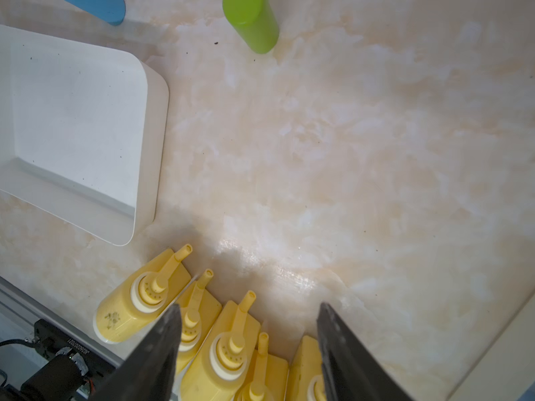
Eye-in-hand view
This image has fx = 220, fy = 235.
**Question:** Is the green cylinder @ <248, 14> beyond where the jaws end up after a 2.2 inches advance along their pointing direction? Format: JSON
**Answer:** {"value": true}

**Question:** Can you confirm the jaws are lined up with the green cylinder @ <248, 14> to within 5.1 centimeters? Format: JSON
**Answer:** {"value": false}

